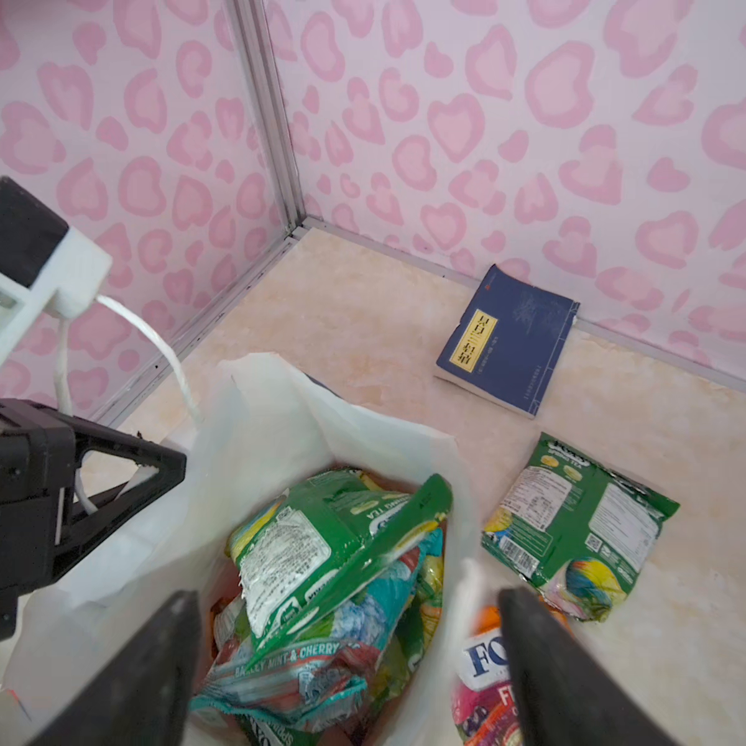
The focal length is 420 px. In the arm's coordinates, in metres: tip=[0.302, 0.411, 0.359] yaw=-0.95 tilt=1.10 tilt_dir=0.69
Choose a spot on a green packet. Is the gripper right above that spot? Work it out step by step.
Green packet: at (580, 518)
Going straight down, the gripper lands at: (391, 678)
Error right in the picture ≈ 0.188 m
Error up in the picture ≈ 0.115 m
Picture right, in the arm's axes = (cos(yaw), sin(yaw)) = (cos(-0.95), sin(-0.95)) = (0.582, -0.813)
Picture up, in the arm's axes = (-sin(yaw), cos(yaw)) = (0.813, 0.582)
Move = error right × picture right + error up × picture up = 0.188 × (0.582, -0.813) + 0.115 × (0.813, 0.582) = (0.203, -0.086) m
Goal = tip + move = (0.302, 0.411) + (0.203, -0.086) = (0.505, 0.325) m
Distance to move = √(0.203² + (-0.086)²) = 0.220 m
Lined up (within 0.02 m)? 0.220 ≥ 0.02, so no
